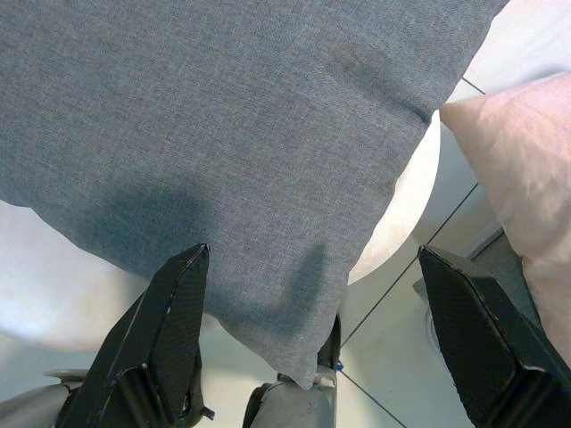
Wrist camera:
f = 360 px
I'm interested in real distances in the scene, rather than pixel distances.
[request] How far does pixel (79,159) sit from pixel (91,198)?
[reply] ~0.7 inches.
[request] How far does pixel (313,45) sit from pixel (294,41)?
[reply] ~0.3 inches.
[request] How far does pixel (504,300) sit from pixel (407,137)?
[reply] ~4.5 inches.
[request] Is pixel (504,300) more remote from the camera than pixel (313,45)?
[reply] No.
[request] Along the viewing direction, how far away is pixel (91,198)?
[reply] ~6.8 inches.
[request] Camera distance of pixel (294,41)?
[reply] ~6.0 inches.
